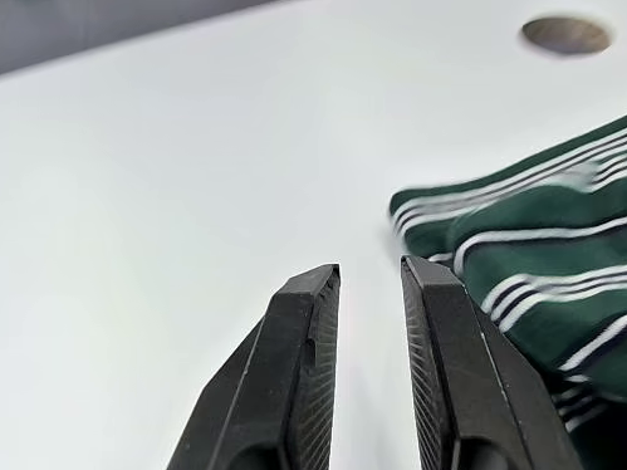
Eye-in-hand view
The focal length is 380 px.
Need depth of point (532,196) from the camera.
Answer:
18.5 cm
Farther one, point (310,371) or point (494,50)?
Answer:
point (494,50)
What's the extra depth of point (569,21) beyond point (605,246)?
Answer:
14.6 cm
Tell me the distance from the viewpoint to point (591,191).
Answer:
18.5 cm
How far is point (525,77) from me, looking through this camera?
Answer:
27.8 cm
